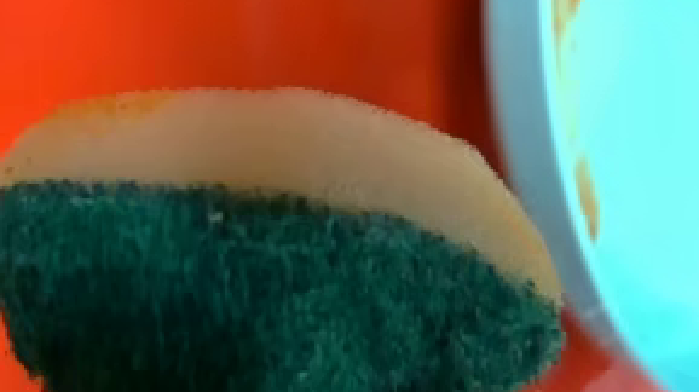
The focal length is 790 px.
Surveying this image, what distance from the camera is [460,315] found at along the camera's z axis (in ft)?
0.25

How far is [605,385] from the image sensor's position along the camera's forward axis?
0.26 metres

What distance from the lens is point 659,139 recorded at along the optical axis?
0.24m

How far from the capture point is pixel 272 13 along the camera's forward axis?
0.590 feet

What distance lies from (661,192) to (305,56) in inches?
4.72

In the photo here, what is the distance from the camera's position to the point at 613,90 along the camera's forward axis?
22.8 centimetres

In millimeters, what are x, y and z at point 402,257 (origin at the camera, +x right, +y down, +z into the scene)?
(5, 6, 73)

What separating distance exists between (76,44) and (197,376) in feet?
0.36

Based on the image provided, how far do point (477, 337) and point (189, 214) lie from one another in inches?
1.21

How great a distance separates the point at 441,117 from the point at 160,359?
0.488ft

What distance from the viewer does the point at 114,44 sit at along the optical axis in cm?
16.3

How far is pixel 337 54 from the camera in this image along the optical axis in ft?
0.62

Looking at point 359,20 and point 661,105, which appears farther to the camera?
point 661,105

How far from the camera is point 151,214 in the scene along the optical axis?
0.07 metres

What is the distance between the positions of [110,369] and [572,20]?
0.18 meters

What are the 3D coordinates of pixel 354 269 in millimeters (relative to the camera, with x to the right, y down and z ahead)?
(0, 7, 72)

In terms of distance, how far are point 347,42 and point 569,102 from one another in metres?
0.07

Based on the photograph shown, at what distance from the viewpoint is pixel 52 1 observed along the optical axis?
0.15 metres

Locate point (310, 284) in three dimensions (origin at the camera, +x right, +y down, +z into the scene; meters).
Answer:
(-0.004, 0.008, 0.070)

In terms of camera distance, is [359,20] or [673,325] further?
[673,325]
